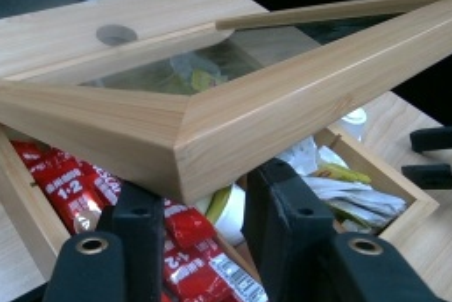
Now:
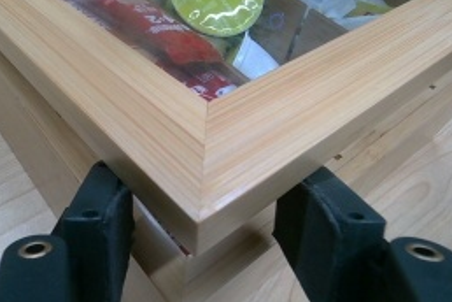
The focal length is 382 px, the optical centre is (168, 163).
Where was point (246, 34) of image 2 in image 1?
[233, 186]
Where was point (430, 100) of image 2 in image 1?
hidden
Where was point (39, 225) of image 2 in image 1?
out of view
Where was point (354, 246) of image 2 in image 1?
on the gripper
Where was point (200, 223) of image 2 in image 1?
on the gripper
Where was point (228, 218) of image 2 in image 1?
on the gripper
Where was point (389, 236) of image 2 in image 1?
out of view
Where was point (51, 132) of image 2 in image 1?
out of view
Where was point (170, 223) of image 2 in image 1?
on the gripper
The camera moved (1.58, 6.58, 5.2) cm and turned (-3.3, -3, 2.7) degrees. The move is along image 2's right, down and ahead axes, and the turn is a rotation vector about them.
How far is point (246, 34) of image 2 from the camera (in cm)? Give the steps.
In image 1: (233, 186)
Lens distortion: small
Without the rotation = (233, 186) rotated by (3.3, 3, -2.7) degrees = (254, 161)
Parallax in y = 161 - 34 = 127 px
Pixels from centre = 161 - 163 = -2 px
Depth = (focal length × move down - pixels from centre × move ahead) / parallax = (382 × 6.58 - (-2) × 5.2) / 127 = (2513.56 - (-10.4)) / 127 = 2523.96 / 127 = 19.9 cm
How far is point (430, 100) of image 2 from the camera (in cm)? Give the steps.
In image 1: hidden, so can't triangulate
Estimated depth ≈ 15.9 cm
